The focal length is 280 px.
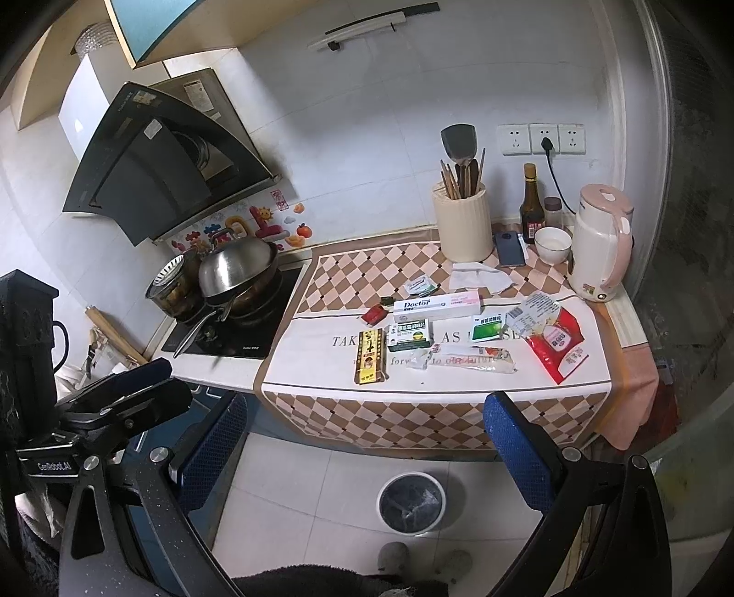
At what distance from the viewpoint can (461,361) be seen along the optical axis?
0.565 m

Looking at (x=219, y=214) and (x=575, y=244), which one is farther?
(x=219, y=214)

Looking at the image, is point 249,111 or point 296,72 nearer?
point 296,72

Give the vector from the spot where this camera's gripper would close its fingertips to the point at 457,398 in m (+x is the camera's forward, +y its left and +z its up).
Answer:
(0.387, -0.177, -0.133)

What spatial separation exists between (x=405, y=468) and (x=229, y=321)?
977mm

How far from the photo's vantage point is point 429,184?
766 millimetres

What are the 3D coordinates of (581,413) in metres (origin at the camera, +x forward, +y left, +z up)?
(0.449, -0.463, -0.217)

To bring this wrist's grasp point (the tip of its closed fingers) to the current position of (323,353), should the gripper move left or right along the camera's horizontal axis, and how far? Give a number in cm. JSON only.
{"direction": "left", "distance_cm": 10.7}

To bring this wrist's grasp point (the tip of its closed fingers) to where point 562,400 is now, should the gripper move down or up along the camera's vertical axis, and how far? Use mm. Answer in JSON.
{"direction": "down", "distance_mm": 136}

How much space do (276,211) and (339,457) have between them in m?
1.152

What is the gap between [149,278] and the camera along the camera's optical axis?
3.585ft

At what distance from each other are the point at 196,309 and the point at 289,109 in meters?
0.844

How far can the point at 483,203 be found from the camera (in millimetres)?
635

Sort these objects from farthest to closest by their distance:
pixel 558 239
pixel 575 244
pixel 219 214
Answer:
pixel 219 214 > pixel 558 239 > pixel 575 244

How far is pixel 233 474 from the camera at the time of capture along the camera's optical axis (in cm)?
135.3

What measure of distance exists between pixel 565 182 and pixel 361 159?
620mm

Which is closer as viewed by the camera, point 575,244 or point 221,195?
point 575,244

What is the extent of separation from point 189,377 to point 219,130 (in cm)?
80.3

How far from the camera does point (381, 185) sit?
806 mm

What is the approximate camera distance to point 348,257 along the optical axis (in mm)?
975

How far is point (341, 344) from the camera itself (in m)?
0.718

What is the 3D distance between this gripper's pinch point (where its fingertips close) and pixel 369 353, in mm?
533

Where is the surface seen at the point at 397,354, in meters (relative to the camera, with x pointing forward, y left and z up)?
(0.637, -0.071, -0.097)

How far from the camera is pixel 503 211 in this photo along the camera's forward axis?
0.767 m

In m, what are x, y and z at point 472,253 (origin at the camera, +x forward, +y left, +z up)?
(0.732, -0.294, 0.159)

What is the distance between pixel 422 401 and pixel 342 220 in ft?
2.164

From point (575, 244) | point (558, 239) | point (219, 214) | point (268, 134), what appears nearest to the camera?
point (575, 244)
